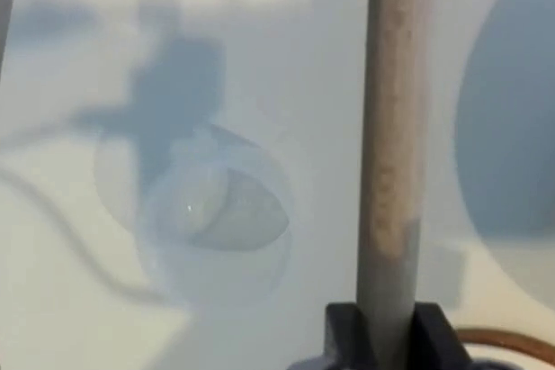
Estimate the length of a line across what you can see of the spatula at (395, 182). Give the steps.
Real size ≈ 1.3 cm
Endpoints: (362, 180), (422, 184)
Apparent size = √((422 - 362)² + (184 - 180)²) = 60 px
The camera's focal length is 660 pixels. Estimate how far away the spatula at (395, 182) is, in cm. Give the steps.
Distance = focal length · real size / apparent size = 660 · 1.3 / 60 = 14.3 cm
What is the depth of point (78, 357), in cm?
37.9
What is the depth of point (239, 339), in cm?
36.3
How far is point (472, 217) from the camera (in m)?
0.323
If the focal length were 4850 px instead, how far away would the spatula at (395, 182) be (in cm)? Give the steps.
Distance = focal length · real size / apparent size = 4850 · 1.3 / 60 = 105.1 cm
